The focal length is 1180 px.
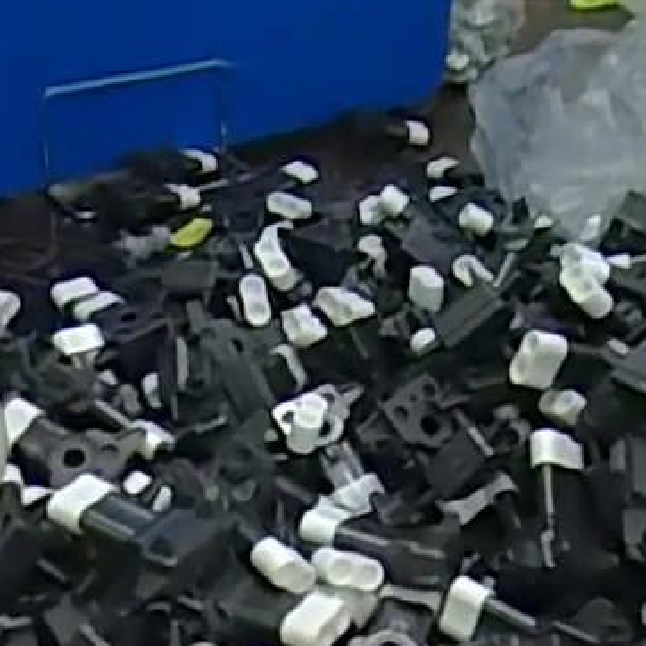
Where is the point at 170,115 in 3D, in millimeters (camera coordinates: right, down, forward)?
(-112, -153, 888)

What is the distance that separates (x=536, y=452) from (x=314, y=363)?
162 millimetres

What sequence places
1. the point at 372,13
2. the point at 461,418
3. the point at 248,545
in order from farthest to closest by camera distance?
the point at 372,13 → the point at 461,418 → the point at 248,545

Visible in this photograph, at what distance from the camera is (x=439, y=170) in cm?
90.3

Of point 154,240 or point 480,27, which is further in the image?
point 480,27

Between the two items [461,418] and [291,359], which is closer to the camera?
[461,418]

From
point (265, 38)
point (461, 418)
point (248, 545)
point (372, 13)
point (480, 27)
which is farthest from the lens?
point (480, 27)

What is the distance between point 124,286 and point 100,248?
3.73 inches

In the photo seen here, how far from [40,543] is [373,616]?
137 millimetres

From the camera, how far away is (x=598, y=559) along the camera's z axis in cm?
47.5

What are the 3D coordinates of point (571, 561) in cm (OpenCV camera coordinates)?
(10.3, 9.8, 48.0)

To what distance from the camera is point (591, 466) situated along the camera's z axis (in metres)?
0.494

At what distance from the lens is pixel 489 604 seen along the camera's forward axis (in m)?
0.464

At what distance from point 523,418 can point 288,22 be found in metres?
0.406

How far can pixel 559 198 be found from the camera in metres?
0.630

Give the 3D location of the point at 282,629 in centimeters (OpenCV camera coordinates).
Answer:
(-1.5, 11.4, 43.5)

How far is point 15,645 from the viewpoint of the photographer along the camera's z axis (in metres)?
0.466

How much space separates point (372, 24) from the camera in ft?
3.129

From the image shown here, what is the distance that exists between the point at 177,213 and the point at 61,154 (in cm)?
13.5

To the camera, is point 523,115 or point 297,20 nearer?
point 523,115

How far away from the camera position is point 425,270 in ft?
2.072

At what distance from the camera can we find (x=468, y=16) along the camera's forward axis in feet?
3.475

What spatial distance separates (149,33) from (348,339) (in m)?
0.243
